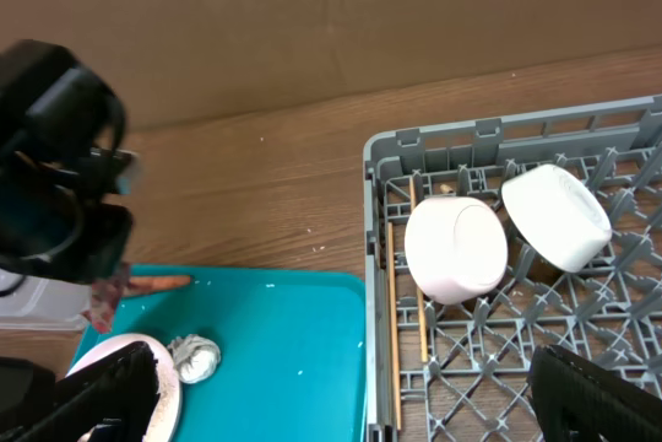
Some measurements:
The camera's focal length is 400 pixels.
**Question:** Estimate the white bowl at [454, 235]'s real width, not how big it looks in the image.
**Answer:** 4.2 inches

**Question:** From the camera, how far is the white bowl at [454, 235]?
**Answer:** 15.0 inches

